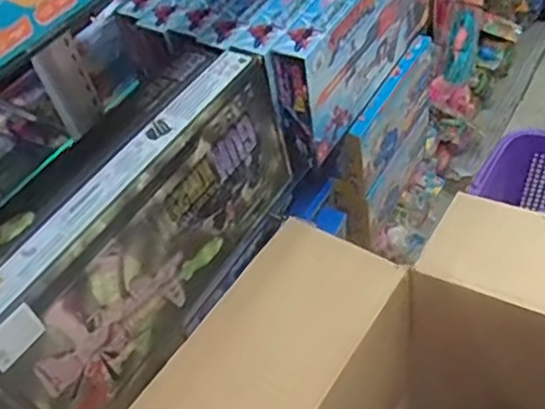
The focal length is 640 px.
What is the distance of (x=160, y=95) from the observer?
28.78 inches

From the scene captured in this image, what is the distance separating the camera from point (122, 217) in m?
0.654

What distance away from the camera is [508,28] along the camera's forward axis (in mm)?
2036

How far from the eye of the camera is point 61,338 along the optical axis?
0.621 meters

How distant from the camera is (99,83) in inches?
47.08

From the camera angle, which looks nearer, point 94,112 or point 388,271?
point 388,271

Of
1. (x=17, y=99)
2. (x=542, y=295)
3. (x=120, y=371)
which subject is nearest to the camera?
(x=542, y=295)

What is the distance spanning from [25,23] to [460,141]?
59.92 inches

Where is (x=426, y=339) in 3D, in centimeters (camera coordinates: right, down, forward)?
(16.4, 14.4, 67.0)

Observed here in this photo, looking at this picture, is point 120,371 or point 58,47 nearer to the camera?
point 120,371

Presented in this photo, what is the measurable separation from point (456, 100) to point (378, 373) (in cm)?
135.3

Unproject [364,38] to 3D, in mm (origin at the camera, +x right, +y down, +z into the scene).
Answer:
(132, -236, 911)

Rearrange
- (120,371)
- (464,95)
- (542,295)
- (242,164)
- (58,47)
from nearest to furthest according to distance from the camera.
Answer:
1. (542,295)
2. (120,371)
3. (242,164)
4. (58,47)
5. (464,95)

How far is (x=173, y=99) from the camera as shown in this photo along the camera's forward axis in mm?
729

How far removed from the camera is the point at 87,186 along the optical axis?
653mm

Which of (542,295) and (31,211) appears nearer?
(542,295)

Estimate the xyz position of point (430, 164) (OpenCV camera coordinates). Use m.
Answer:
(0.445, -0.114, 1.776)

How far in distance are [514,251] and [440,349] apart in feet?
0.458

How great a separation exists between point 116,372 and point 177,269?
126 mm

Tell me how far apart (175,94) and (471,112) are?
1.382 meters

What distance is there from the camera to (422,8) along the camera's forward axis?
1043 mm

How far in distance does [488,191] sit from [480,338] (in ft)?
1.153

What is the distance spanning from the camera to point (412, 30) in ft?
3.427
